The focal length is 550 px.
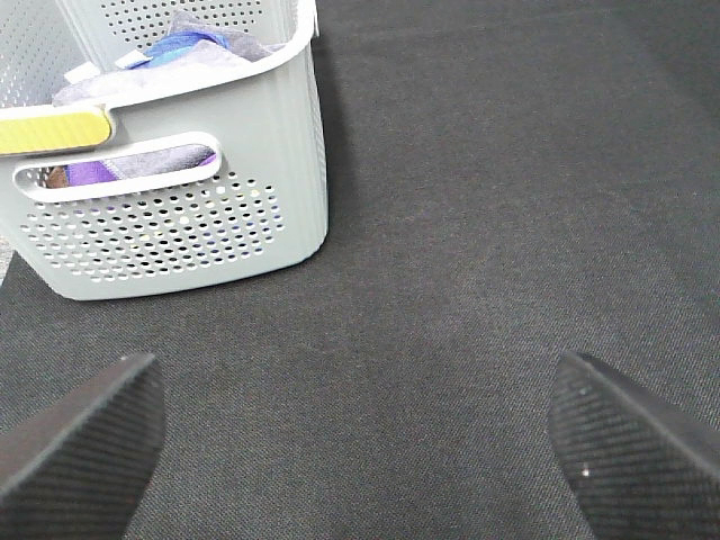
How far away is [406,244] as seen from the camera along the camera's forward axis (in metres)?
0.442

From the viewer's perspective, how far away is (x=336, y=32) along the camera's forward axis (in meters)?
0.663

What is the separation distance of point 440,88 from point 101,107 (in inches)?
14.68

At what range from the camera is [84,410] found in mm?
88

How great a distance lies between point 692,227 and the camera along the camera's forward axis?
0.432 m

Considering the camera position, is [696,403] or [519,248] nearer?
[696,403]

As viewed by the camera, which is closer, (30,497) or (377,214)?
(30,497)

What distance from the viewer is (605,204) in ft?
1.491

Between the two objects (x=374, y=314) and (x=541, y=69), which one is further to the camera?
(x=541, y=69)

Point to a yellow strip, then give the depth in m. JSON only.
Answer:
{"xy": [52, 133], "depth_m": 0.286}

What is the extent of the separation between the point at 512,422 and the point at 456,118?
0.301 metres

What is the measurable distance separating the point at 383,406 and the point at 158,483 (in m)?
0.145

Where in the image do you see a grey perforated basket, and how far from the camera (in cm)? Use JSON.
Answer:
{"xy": [169, 191], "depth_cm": 33.9}

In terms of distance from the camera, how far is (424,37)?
2.091 ft

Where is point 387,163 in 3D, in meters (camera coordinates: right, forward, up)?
(0.027, 0.506, 0.075)

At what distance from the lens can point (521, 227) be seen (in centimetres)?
44.4

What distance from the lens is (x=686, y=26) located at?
0.609 metres

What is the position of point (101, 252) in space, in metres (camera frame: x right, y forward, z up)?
(-0.173, 0.378, -0.005)

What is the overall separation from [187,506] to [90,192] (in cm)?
19.4
